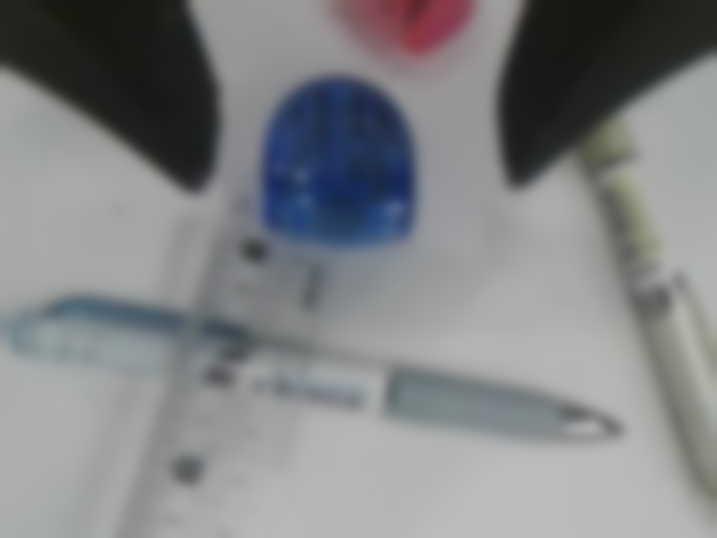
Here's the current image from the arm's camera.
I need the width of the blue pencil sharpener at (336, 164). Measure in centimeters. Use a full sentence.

The real-world width of the blue pencil sharpener at (336, 164) is close to 4 centimeters.

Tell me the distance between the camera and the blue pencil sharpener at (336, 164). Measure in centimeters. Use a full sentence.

Relative to the camera, the blue pencil sharpener at (336, 164) sits at a depth of 13 centimeters.

